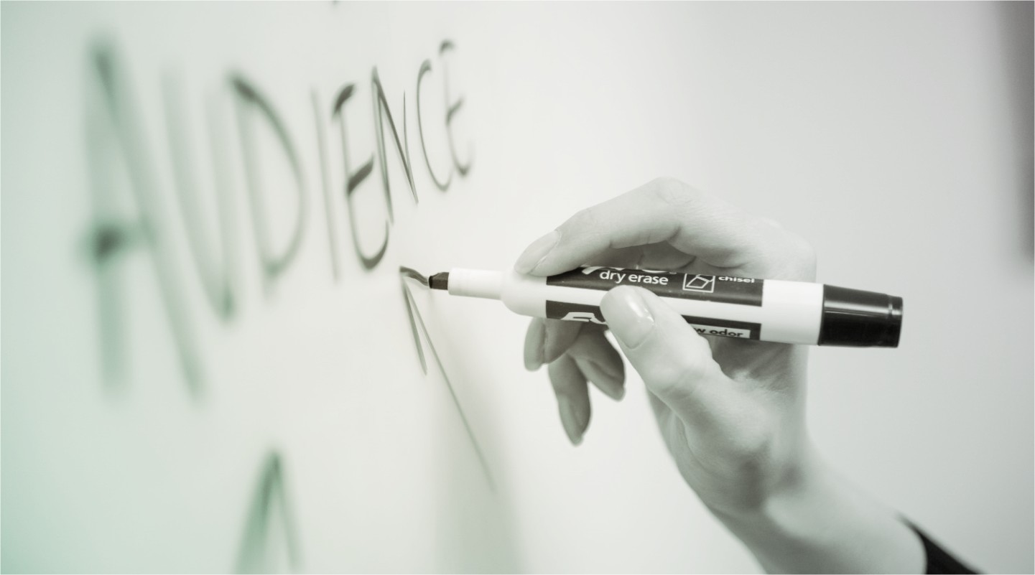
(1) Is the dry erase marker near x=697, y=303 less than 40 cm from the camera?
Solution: Yes
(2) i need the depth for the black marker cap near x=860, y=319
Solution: 16.8 cm
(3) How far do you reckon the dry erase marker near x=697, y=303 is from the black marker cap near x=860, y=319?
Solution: 4.1 cm
